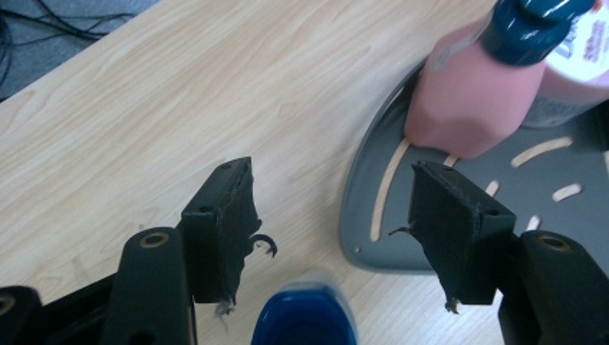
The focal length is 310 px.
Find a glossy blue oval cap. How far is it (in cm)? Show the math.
Pixel: (303, 318)
Opposite edges: (259, 316), (346, 316)
Apparent size = 346 − 259 = 87 px
Real size ≈ 2.6 cm
Distance from the camera = focal length × real size / apparent size = 310 × 2.6 / 87 = 9.3 cm
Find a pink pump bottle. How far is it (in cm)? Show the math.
Pixel: (483, 69)
Opposite edges: (445, 37), (536, 92)
Apparent size = √((536 − 445)² + (92 − 37)²) = 106 px
Real size ≈ 6.4 cm
Distance from the camera = focal length × real size / apparent size = 310 × 6.4 / 106 = 18.7 cm
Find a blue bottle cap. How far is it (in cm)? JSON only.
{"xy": [527, 29], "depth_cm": 15.1}
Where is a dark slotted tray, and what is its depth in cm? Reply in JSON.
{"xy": [573, 217], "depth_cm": 25.0}
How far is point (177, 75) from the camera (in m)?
0.312
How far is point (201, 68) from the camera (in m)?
0.312
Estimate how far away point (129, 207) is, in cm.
27.9
